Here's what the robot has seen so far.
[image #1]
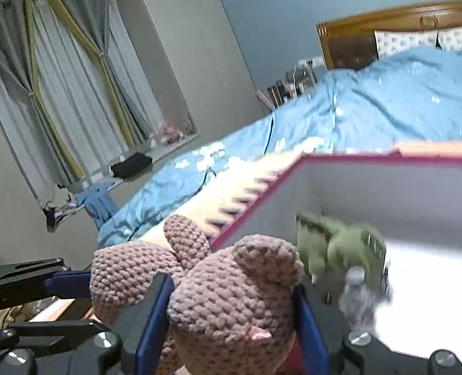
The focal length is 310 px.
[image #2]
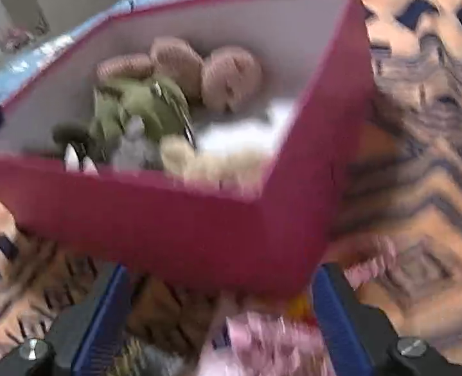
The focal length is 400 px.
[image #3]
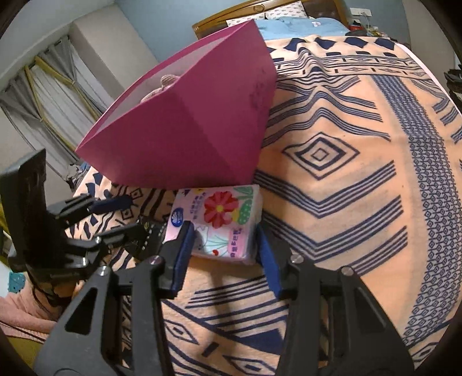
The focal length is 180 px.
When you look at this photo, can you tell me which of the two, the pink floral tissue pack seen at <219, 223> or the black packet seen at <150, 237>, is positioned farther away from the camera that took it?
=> black packet
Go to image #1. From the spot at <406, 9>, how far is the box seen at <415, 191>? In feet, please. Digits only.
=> 6.4
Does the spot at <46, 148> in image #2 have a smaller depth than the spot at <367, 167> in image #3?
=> no
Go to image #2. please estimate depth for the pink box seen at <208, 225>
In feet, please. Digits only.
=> 0.6
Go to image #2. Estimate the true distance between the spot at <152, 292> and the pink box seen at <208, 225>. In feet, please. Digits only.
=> 0.4
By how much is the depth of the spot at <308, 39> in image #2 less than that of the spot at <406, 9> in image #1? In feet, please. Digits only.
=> 3.9
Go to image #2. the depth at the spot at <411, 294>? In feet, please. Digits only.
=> 0.6
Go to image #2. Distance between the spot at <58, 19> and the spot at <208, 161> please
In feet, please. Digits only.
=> 8.3
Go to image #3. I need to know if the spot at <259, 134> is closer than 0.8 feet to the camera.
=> yes
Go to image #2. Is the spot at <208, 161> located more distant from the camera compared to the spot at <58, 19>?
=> no
